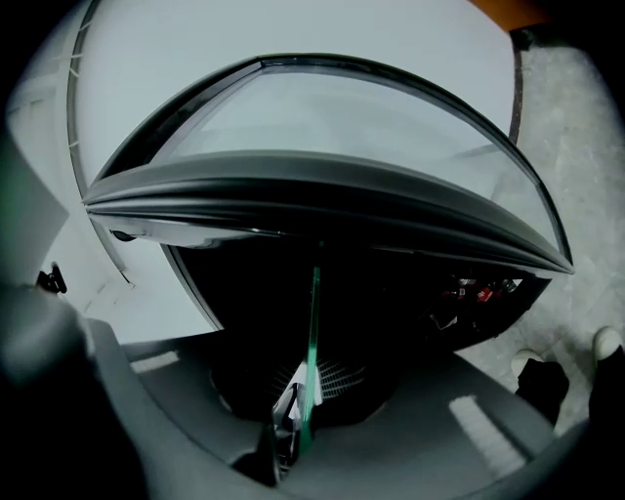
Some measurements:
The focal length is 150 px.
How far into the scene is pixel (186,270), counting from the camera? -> Around 140 mm.
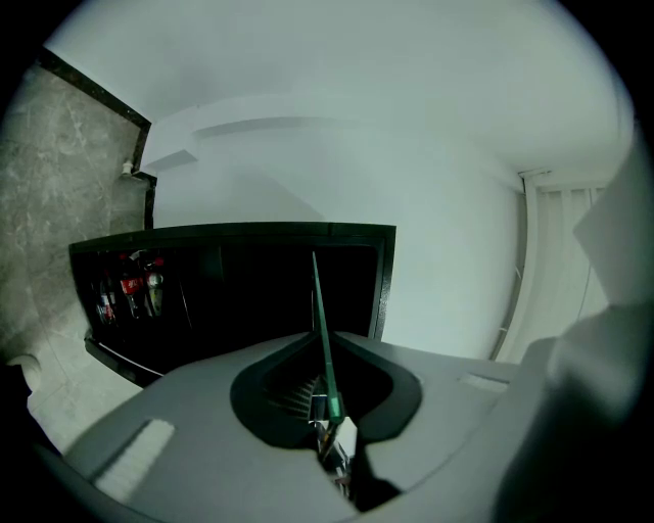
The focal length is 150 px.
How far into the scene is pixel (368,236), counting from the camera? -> Around 238 mm.
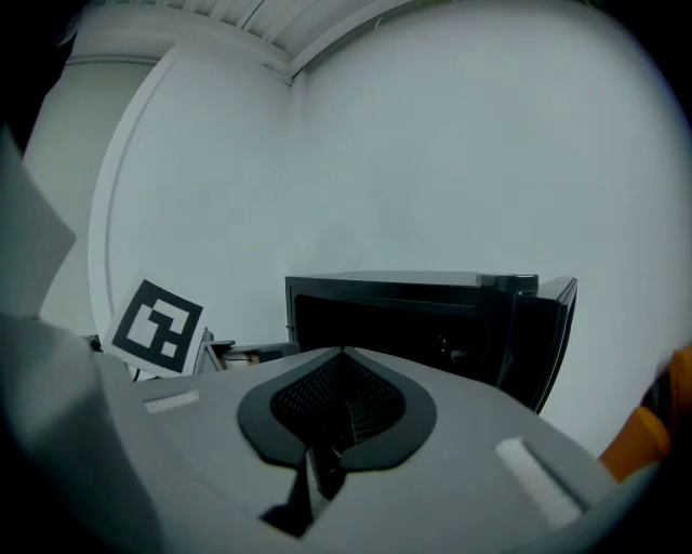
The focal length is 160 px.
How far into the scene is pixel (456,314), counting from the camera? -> Around 156 mm.
